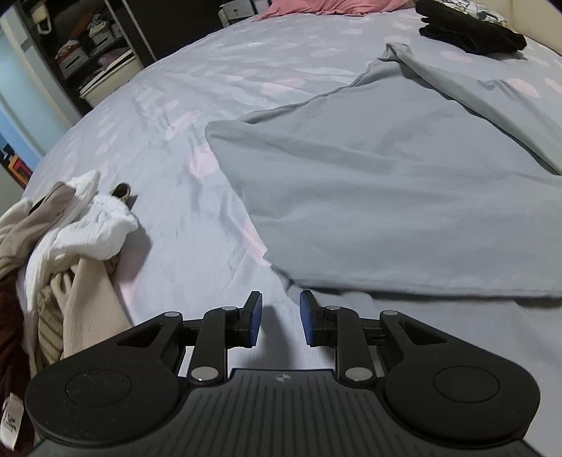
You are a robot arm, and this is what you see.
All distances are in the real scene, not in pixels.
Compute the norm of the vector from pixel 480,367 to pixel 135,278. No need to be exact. About 26 centimeters apart.
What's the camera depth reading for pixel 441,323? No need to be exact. Around 14 centimeters.
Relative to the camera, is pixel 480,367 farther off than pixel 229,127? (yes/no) no
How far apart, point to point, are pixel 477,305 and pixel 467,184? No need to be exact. Estimated: 11 centimeters.
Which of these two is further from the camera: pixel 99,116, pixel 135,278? Pixel 99,116 sits farther back.
